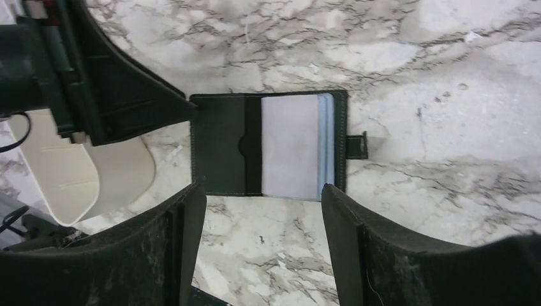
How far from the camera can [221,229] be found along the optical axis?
317 mm

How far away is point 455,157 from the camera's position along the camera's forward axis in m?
0.219

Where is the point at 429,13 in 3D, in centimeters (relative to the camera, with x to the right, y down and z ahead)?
(12.5, -11.2, 21.6)

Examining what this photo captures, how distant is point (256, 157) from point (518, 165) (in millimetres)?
214

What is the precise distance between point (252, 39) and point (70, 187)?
0.285 meters

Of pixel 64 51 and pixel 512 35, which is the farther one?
pixel 512 35

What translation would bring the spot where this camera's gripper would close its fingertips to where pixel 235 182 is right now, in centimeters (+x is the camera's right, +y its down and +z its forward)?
(-3.3, 1.0, 14.1)

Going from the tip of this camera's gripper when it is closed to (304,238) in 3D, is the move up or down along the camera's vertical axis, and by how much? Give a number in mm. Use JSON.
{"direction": "down", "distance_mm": 65}

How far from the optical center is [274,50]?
10.64 inches

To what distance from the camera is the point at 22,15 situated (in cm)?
15.4

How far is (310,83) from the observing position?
0.259 metres

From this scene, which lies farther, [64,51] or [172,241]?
[64,51]

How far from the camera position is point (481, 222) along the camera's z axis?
0.216 meters

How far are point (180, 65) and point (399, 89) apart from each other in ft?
0.767

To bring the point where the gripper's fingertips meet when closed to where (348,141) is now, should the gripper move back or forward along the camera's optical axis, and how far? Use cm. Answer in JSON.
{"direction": "forward", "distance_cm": 9.7}

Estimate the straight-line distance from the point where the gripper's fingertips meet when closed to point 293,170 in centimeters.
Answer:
12.6

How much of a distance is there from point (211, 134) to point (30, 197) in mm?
409

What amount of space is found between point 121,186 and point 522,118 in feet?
1.205

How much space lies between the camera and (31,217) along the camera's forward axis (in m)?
0.467

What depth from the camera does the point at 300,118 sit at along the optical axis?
0.264 meters

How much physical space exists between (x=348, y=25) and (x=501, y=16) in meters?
0.109

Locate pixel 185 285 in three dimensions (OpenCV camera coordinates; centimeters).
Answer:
(-3.6, 5.5, 11.5)

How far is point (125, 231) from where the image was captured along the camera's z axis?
0.084 m

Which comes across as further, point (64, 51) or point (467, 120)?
point (467, 120)

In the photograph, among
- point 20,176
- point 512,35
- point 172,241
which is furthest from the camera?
point 20,176

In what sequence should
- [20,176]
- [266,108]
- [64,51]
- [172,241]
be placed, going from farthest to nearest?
[20,176], [266,108], [64,51], [172,241]

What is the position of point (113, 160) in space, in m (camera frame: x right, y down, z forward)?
(-0.170, 0.006, 0.294)
